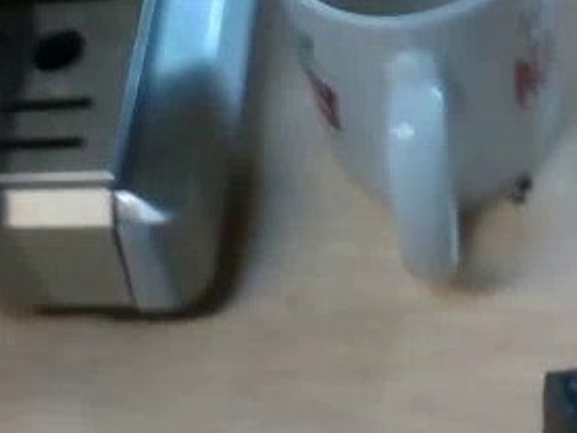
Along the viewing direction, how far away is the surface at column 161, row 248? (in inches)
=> 15.5 in
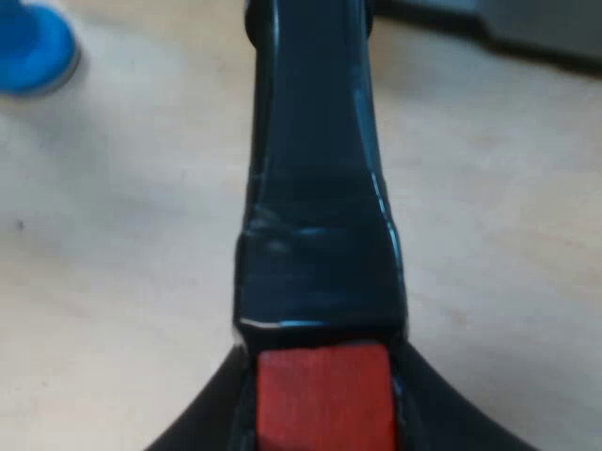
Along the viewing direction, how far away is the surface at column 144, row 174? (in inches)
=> 10.3 in
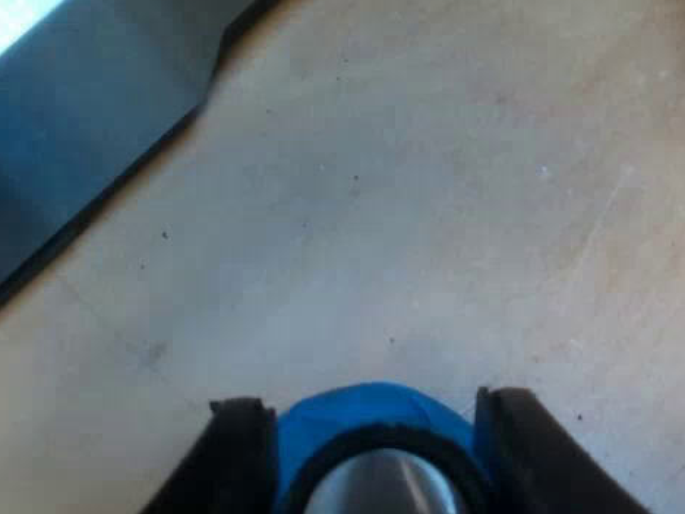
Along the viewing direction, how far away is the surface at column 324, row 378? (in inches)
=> 6.5 in
